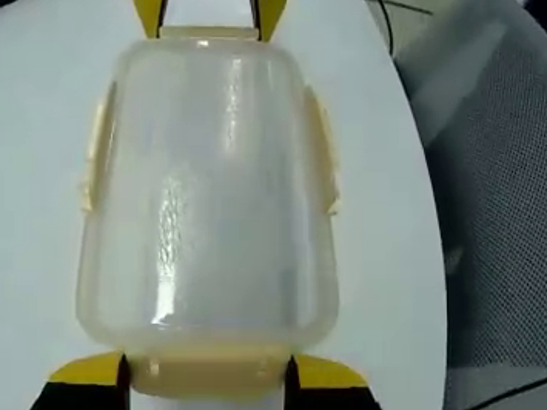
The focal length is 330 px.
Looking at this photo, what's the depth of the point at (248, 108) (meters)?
0.17 meters
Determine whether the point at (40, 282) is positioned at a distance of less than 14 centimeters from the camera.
Nope
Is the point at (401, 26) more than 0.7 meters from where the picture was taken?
Yep
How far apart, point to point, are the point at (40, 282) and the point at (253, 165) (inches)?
8 inches
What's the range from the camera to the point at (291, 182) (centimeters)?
16 centimeters
